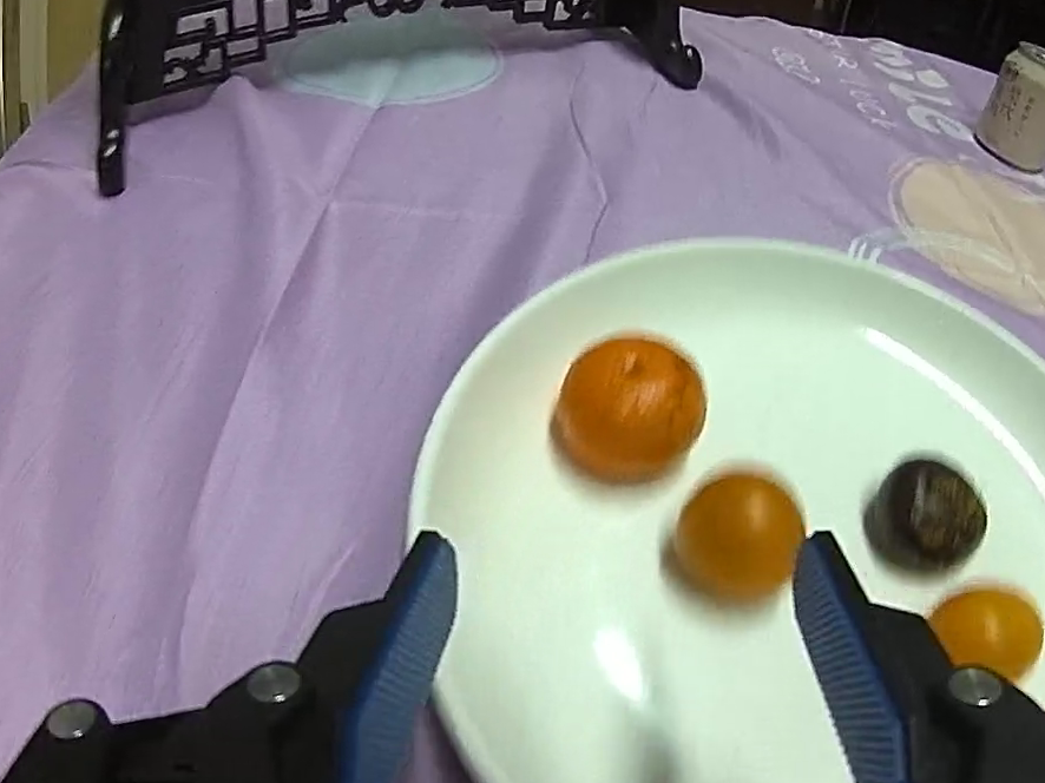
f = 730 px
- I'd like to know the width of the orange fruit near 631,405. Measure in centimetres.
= 4
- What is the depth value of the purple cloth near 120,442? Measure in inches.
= 8
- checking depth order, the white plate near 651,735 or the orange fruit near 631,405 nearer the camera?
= white plate
